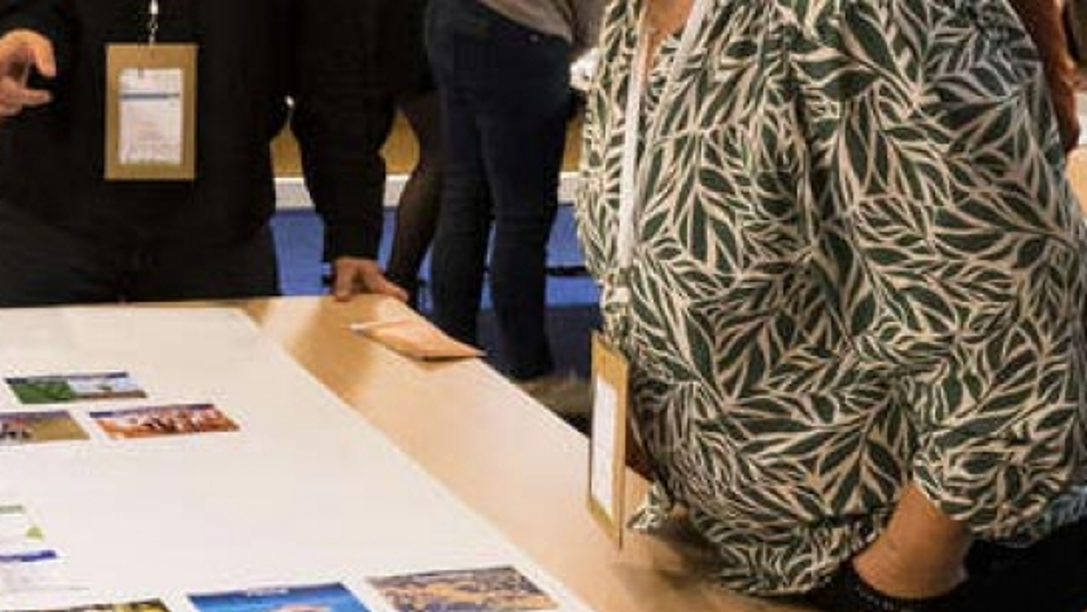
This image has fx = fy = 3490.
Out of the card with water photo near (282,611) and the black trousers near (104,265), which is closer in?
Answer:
card with water photo
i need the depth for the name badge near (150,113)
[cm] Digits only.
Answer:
371
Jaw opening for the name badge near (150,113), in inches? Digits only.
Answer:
4
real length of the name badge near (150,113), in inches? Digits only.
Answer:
6
